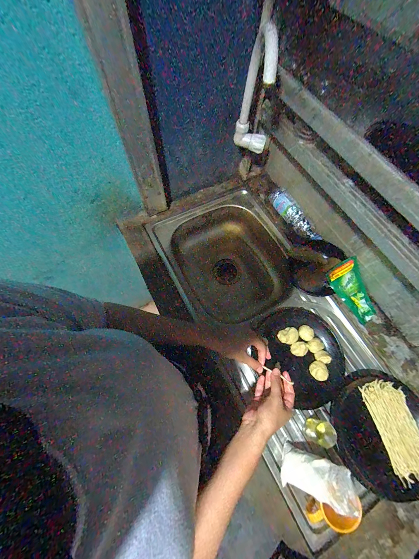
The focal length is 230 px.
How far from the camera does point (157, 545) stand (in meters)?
0.179

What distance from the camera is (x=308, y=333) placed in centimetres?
63.2

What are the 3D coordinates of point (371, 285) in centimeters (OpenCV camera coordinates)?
(48.1, 1.9, 66.9)

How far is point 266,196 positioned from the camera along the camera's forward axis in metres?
0.822

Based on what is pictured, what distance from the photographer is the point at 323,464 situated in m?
0.480

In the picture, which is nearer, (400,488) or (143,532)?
(143,532)

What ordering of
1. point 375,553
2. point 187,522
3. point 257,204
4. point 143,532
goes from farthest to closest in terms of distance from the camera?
point 257,204, point 375,553, point 187,522, point 143,532

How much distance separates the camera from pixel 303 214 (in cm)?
74.6

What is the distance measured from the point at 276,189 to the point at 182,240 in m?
0.382

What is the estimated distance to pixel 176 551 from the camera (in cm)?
18.8

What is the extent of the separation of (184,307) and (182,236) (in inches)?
10.36

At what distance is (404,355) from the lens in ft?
2.084

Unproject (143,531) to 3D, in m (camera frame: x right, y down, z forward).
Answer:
(-0.052, 0.197, 0.176)

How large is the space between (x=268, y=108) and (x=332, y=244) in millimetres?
418

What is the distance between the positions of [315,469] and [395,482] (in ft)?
0.725

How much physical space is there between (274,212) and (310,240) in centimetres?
16.5

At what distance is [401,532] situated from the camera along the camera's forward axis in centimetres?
49.0

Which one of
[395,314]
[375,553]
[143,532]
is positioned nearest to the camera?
[143,532]

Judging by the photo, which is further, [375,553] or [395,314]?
[395,314]

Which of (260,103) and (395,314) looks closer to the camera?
(260,103)

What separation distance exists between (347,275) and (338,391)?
12.43 inches

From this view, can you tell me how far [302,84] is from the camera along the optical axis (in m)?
0.499

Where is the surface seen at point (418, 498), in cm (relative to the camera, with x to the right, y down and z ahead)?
(46.5, 48.7, 50.2)
